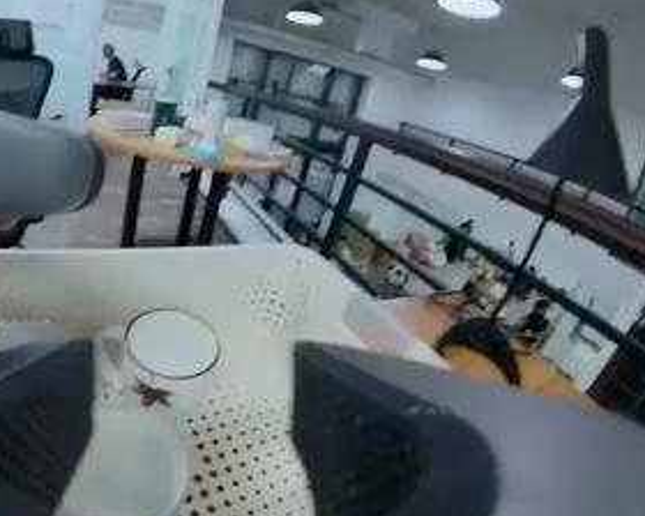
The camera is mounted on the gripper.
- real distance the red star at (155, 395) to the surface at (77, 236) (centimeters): 196
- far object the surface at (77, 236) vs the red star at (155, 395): surface at (77, 236)
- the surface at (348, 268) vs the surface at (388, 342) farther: surface at (348, 268)
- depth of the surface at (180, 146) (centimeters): 116
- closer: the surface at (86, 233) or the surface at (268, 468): surface at (268, 468)
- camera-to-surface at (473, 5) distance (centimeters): 252
